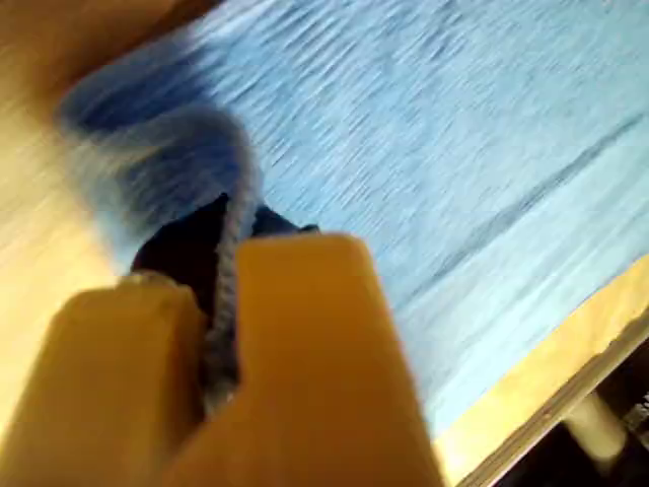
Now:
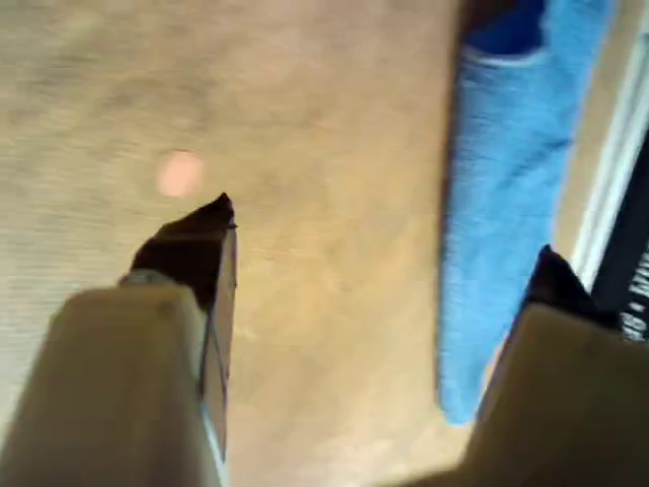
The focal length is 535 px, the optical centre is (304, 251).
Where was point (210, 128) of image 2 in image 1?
out of view
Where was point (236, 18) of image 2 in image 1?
out of view
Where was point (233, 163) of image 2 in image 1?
out of view
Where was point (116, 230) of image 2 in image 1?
out of view
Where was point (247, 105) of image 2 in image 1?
out of view
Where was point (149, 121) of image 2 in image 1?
out of view
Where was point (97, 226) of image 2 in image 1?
out of view
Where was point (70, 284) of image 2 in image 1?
out of view
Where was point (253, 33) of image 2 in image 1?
out of view
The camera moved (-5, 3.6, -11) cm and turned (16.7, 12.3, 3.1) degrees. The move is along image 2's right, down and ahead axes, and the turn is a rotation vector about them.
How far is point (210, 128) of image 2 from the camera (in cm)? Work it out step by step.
Match in image 1: out of view, so can't triangulate
Depth by eye ≈ 13.1 cm
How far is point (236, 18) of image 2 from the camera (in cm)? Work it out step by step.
Match in image 1: out of view, so can't triangulate
Depth by eye ≈ 12.4 cm
